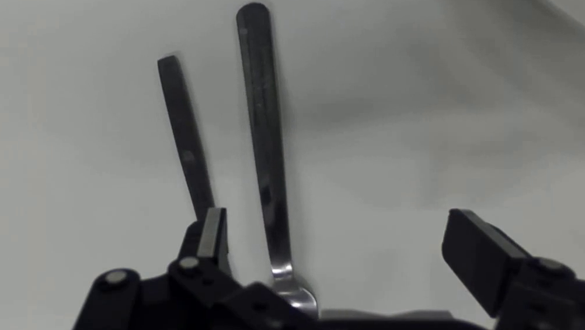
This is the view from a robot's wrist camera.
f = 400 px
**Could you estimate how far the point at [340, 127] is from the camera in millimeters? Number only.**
184

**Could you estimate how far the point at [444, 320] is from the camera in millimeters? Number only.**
89

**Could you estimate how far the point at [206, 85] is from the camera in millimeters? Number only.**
187

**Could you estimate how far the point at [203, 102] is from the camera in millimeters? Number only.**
188

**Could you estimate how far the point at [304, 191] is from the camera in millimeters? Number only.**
186

